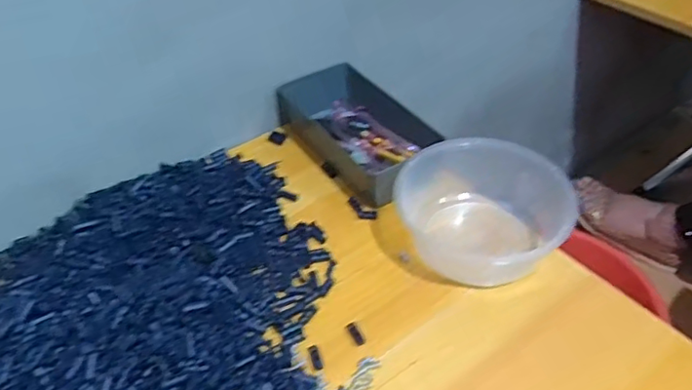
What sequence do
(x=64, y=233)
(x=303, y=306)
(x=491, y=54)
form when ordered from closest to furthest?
1. (x=303, y=306)
2. (x=64, y=233)
3. (x=491, y=54)

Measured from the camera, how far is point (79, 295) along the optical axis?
467 mm

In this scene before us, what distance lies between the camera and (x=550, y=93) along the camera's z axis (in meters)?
1.034

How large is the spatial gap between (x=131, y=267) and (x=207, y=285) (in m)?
0.075

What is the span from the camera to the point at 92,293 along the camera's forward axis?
46.7cm

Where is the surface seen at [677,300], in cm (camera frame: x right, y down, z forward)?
(61.1, 19.5, 107.1)

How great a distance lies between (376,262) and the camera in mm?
504

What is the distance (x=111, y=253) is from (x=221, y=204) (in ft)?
0.341

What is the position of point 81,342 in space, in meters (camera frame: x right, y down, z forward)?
(-0.191, 0.107, 0.420)

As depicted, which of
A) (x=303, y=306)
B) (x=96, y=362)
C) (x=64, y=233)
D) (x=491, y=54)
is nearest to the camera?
(x=96, y=362)

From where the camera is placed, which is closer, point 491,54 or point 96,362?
point 96,362

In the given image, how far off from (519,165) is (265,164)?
0.831 ft

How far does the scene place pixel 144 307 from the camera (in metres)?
0.431

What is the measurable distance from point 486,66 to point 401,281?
654mm

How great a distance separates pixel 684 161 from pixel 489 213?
0.906 meters

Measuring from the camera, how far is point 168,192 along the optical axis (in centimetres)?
53.7

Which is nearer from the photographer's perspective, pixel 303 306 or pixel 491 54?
pixel 303 306

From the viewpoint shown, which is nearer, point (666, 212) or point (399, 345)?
point (399, 345)

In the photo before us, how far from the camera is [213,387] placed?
1.342 feet

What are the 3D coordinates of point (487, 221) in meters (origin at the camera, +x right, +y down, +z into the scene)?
(0.128, 0.024, 0.525)

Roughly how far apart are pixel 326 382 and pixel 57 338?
0.199m

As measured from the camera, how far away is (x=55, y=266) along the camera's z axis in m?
0.489

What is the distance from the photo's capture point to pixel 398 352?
0.442 m
